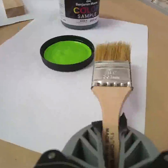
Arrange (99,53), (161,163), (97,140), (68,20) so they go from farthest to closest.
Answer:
(68,20) > (99,53) > (97,140) > (161,163)

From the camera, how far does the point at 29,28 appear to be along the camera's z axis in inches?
10.93

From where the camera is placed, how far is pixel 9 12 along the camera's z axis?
1.022ft

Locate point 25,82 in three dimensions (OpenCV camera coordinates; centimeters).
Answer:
(-6.8, -0.2, 18.3)

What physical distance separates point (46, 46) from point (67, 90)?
0.086 m

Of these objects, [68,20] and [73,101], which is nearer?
[73,101]

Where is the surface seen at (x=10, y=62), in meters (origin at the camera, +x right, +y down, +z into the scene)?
(-0.099, -0.028, 0.210)

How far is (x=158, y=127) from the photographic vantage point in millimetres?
137

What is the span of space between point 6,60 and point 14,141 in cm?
12.1

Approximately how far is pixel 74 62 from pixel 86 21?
105mm

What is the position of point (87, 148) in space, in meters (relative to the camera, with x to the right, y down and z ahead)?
(0.001, 0.037, 0.088)

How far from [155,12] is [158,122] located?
319 mm

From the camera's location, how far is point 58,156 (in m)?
0.079

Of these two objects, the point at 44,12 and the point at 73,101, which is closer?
the point at 73,101

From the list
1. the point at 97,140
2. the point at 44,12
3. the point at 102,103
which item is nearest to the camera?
the point at 97,140

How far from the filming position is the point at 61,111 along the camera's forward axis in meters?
0.153

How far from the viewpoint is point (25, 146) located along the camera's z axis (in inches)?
5.11

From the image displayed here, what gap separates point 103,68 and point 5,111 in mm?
104

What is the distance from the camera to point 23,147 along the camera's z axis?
5.09 inches

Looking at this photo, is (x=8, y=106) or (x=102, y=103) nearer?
(x=102, y=103)

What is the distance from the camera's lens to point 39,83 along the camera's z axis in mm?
181

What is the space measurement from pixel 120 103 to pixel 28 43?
0.186 meters

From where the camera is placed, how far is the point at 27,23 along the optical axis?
0.295 metres
